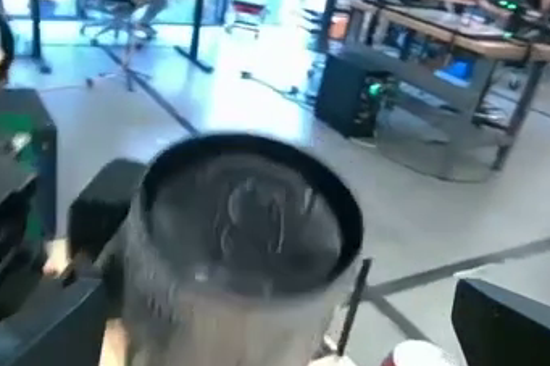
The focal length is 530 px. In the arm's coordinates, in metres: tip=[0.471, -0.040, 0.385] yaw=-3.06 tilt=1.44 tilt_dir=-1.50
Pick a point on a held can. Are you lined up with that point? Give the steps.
Held can: pixel (239, 253)
Where the gripper would land if it went straight down: (291, 319)
Gap right in the picture ≈ -0.011 m
Gap up in the picture ≈ 0.019 m
Picture right, in the arm's axes = (cos(yaw), sin(yaw)) = (cos(-3.06), sin(-3.06)) = (-0.997, -0.082)
Picture up, in the arm's axes = (-sin(yaw), cos(yaw)) = (0.082, -0.997)
Move = gap right × picture right + gap up × picture up = -0.011 × (-0.997, -0.082) + 0.019 × (0.082, -0.997) = (0.013, -0.018) m
Target = tip + move = (0.471, -0.040) + (0.013, -0.018) = (0.484, -0.058) m
Distance to move = √(0.013² + (-0.018)²) = 0.022 m
Lined up (within 0.02 m)? 0.022 ≥ 0.02, so no
